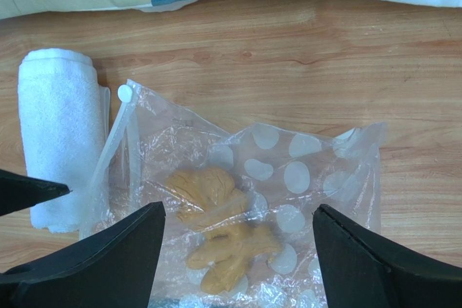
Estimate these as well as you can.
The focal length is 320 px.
> What distance is the towel @ (62, 97) from the camera at, in cm? Reply in plain English.
Roughly 31.4 cm from the viewpoint.
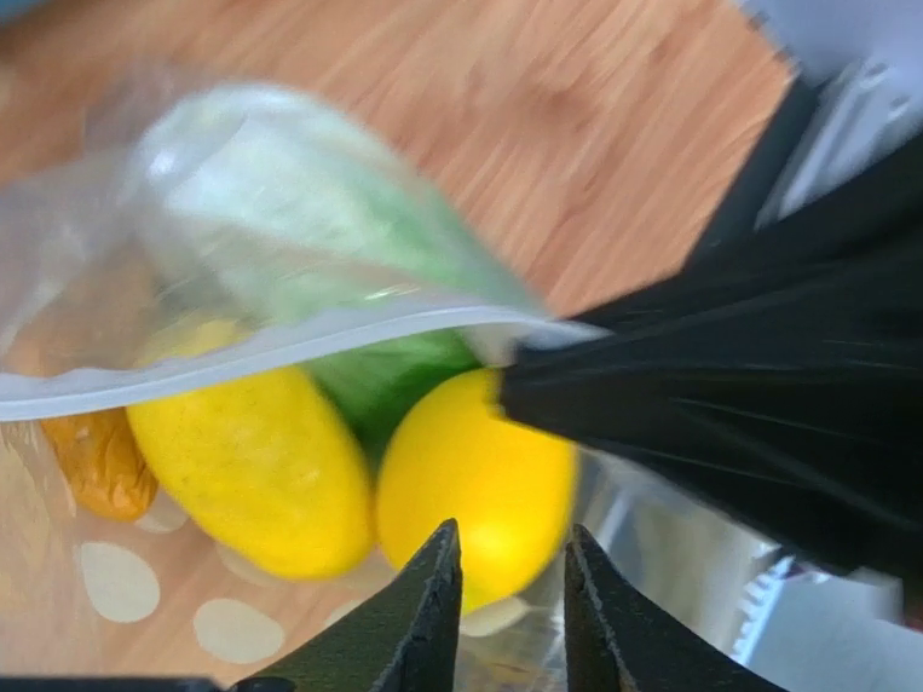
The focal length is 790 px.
> What distance is the yellow fruit @ (482, 470) from the camera at, in cm? Reply in plain English.
Roughly 24.9 cm from the viewpoint.
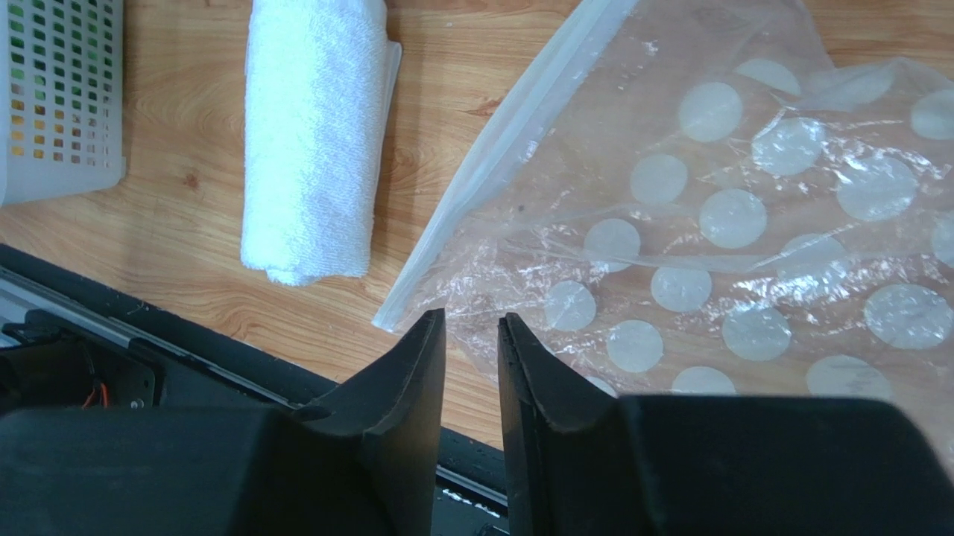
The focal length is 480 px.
> What distance is the towel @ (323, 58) from the camera at, in cm? Reply in plain English.
Roughly 26.5 cm from the viewpoint.
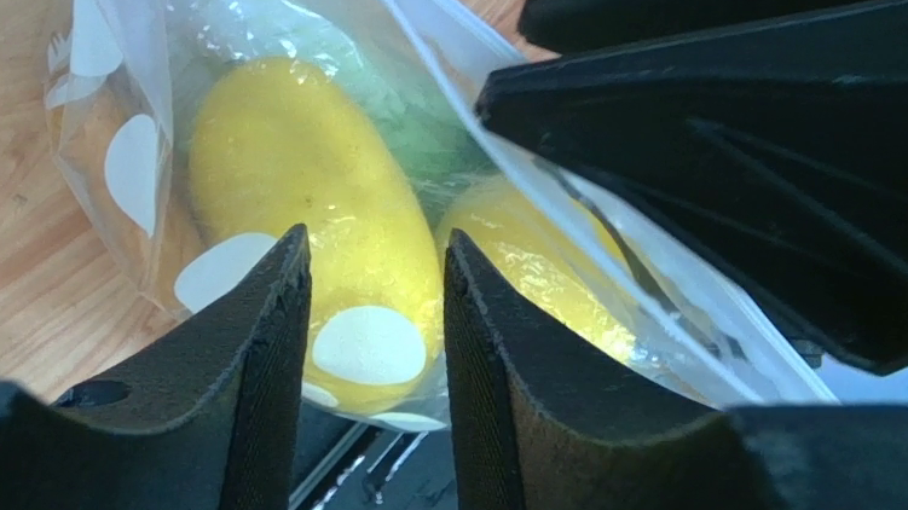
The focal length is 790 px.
> What distance is the yellow fruit @ (291, 163) from the camera at, in cm? Reply in plain English.
Roughly 18.8 cm from the viewpoint.
